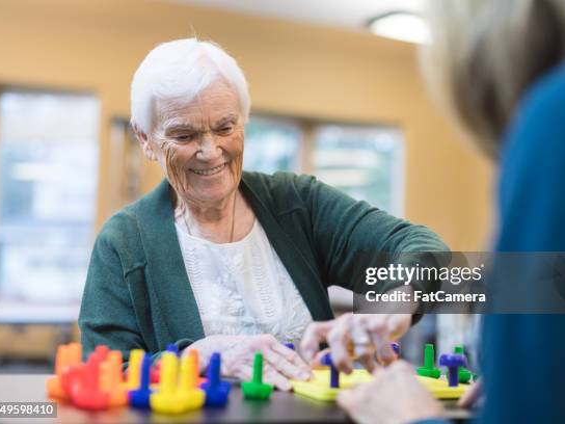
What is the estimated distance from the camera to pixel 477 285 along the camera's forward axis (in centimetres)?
121

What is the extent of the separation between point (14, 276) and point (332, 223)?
403 centimetres

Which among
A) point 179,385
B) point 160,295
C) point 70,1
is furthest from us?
point 70,1

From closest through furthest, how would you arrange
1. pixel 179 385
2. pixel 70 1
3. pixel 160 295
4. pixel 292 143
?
pixel 179 385, pixel 160 295, pixel 70 1, pixel 292 143

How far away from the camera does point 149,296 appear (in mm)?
1304

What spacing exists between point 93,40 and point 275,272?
158 inches

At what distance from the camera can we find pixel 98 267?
133cm

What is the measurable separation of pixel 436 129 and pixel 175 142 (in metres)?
4.84

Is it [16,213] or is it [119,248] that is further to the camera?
[16,213]

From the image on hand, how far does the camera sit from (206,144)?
4.64 ft

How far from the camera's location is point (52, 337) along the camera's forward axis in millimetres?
4906

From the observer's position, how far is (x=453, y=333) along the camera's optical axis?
13.1 feet

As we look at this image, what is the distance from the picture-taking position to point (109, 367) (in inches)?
33.5

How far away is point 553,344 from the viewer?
554 mm

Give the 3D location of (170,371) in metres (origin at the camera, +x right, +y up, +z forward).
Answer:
(-0.13, -0.18, 0.81)

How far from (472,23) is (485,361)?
0.30 m

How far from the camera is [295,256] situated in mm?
1451

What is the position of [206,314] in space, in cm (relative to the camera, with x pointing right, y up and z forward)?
(-14, -19, 135)

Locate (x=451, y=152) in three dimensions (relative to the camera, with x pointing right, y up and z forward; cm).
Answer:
(144, 51, 605)

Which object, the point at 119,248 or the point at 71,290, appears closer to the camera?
the point at 119,248

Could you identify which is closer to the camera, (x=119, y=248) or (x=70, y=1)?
(x=119, y=248)

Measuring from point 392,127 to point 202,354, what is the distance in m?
5.00

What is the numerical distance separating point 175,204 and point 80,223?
382 cm
